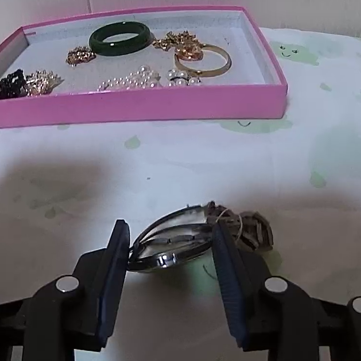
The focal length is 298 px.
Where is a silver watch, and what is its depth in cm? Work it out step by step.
Position in the image: (173, 244)
Edge pixels: (192, 205), (201, 256)
Size in the image = √((201 − 192)² + (256 − 205)²) = 52 px
Physical size ≈ 2.1 cm
Distance from the camera = focal length × physical size ÷ size in the image = 298 × 2.1 ÷ 52 = 12.0 cm
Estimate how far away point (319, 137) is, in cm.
19.8
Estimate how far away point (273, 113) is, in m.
0.211
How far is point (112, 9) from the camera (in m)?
0.350
